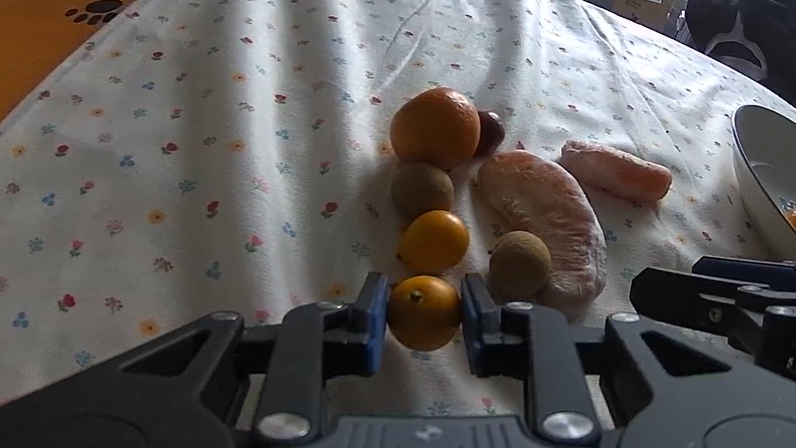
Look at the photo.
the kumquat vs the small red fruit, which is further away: small red fruit
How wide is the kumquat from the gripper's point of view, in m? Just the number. 0.029
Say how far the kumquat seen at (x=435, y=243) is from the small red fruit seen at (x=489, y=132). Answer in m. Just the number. 0.083
